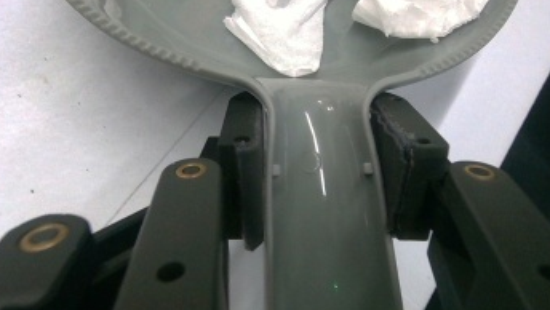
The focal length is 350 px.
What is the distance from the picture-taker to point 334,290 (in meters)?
0.079

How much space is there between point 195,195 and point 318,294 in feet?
0.119

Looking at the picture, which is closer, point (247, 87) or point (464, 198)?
point (464, 198)

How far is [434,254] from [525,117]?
0.101 m

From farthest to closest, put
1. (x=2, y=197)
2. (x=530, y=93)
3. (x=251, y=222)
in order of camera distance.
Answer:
(x=530, y=93) → (x=2, y=197) → (x=251, y=222)

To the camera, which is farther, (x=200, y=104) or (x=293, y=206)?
(x=200, y=104)

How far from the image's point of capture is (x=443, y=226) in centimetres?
7.6

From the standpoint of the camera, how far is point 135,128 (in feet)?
0.401

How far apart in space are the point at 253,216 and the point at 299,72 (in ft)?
0.190

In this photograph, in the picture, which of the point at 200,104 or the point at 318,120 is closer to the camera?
the point at 318,120

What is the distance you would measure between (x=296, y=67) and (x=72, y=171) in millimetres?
83

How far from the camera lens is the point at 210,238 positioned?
6.0cm

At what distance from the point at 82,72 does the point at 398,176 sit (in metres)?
0.112

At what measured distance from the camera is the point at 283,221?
8.6 cm

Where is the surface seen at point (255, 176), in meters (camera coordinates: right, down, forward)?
(-0.005, 0.005, 0.083)

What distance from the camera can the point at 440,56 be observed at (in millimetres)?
106

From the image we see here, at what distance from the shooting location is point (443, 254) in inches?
2.99

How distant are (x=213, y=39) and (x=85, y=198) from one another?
0.069 m

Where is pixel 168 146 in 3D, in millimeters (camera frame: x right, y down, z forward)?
(-37, -3, 122)

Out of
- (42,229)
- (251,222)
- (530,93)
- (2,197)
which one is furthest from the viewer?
(530,93)

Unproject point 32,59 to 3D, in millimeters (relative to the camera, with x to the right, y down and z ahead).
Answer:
(-84, -33, 124)

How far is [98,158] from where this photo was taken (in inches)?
4.69

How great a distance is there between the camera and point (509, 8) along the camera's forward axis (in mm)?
110
